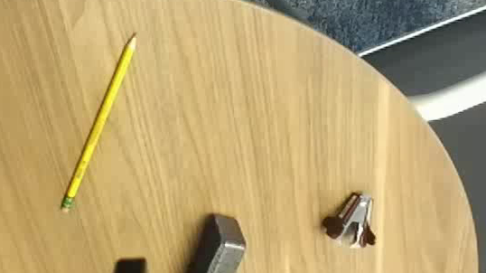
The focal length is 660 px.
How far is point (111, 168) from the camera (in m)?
0.633
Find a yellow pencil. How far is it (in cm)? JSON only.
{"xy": [129, 47], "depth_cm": 57.5}
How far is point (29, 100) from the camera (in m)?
0.584
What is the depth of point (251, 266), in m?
0.729
